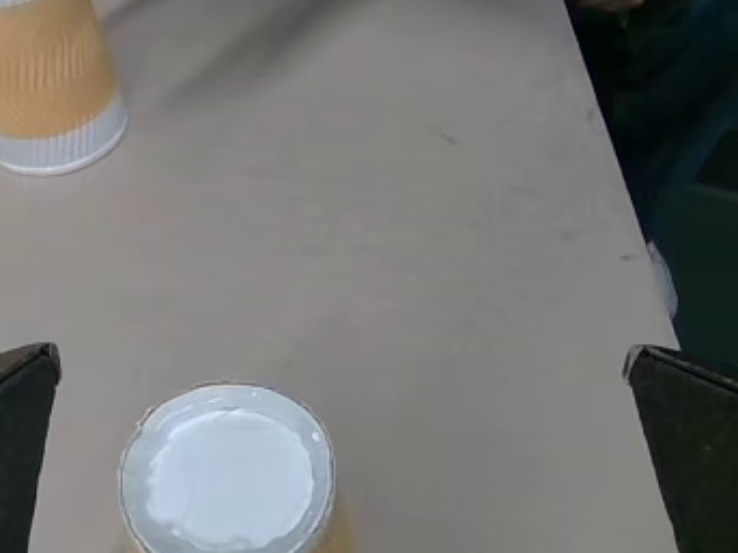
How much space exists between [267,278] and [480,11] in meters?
0.217

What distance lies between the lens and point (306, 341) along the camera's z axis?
1.057 ft

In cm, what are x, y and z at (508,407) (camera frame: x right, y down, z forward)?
(4.9, 4.7, 30.6)

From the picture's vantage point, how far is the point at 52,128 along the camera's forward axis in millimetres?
370

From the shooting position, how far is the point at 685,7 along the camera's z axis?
90.7 cm

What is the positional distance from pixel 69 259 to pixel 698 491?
301mm

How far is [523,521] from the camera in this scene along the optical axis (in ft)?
0.907

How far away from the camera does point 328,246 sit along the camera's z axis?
1.168 ft

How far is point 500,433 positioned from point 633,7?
0.685 meters

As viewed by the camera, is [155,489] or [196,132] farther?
[196,132]

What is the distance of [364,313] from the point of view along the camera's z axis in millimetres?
333

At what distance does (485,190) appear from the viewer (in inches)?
15.07

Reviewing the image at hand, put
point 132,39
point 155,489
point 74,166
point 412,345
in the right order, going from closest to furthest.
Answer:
point 155,489, point 412,345, point 74,166, point 132,39

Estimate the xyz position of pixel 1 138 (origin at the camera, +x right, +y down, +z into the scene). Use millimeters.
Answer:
(-168, -63, 375)

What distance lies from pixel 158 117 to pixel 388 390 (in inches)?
7.40

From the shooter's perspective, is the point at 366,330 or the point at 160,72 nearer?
the point at 366,330

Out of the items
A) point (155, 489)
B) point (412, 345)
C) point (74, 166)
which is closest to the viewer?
point (155, 489)

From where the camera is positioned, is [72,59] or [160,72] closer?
[72,59]

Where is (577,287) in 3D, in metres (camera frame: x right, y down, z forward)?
(0.081, 0.005, 0.347)

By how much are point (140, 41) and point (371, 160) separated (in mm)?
150

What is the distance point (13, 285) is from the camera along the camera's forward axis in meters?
0.334

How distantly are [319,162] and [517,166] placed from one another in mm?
88

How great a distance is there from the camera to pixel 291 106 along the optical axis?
41.5 centimetres
